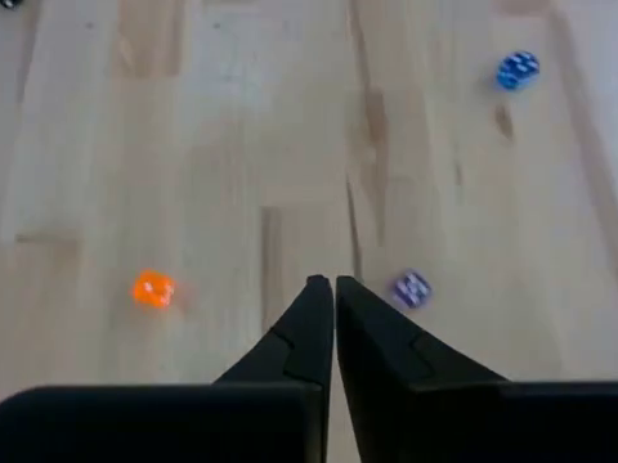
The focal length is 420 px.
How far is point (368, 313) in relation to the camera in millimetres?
83

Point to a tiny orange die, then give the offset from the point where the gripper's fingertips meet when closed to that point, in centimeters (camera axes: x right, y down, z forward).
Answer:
(152, 290), offset (-7.7, 0.8, 7.3)

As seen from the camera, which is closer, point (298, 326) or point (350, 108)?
point (298, 326)

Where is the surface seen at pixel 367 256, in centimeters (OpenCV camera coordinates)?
(2.7, 1.2, 19.8)

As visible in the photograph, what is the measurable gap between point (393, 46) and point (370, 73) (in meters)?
0.022

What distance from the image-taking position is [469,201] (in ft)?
0.675

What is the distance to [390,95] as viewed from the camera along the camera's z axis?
0.224 metres

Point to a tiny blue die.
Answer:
(519, 68)

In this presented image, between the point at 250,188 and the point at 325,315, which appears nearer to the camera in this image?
the point at 325,315

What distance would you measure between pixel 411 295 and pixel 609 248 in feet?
0.320

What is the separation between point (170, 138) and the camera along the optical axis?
21.7 cm

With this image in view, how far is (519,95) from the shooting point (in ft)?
0.733

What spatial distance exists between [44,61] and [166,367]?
186 millimetres

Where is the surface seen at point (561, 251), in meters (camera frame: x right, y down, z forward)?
(0.119, 0.009, 0.198)

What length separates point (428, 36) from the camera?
23.5 cm

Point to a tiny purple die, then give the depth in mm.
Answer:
(411, 288), 192 mm

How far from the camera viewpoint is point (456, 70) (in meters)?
0.228

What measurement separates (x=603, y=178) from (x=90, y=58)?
0.917ft

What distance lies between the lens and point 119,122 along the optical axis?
22.0 cm

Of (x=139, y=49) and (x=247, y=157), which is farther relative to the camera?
(x=139, y=49)
